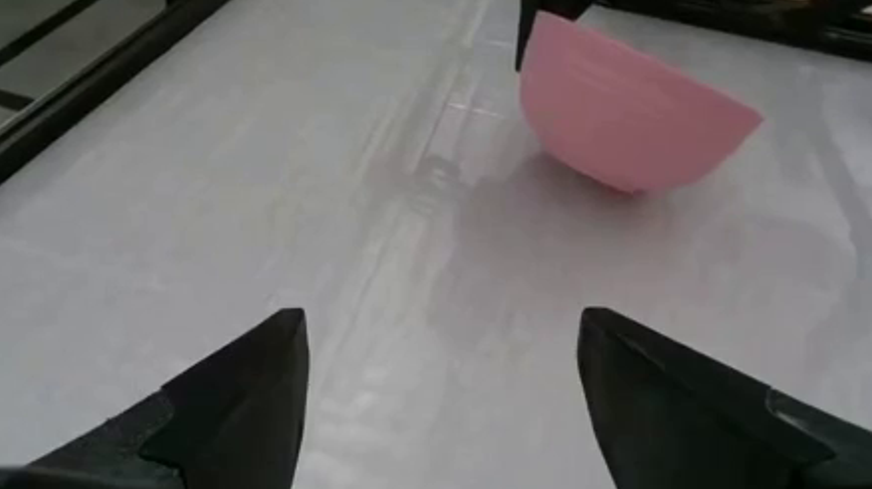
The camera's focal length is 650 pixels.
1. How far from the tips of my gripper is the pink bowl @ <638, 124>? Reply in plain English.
The pink bowl @ <638, 124> is located 28.3 cm from the end effector's fingertips.
